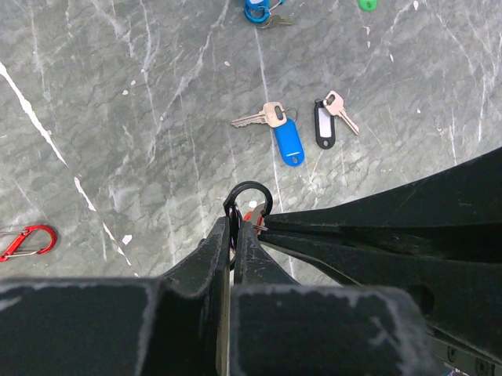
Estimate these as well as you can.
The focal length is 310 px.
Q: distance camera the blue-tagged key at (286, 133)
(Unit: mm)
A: 291 mm.
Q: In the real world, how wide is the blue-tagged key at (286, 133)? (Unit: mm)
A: 22 mm.
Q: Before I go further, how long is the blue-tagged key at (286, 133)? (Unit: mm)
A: 40 mm.
